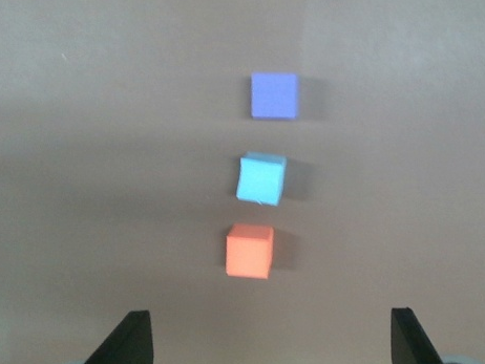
width of the orange block seen at x=248, y=240? Reply in plain English. Edge to edge, the orange block seen at x=248, y=240 spans 68 millimeters.
What's the range from the camera to the blue block seen at x=261, y=171? Reply in plain English. From the look of it, the blue block seen at x=261, y=171 is 589 millimeters from the camera.
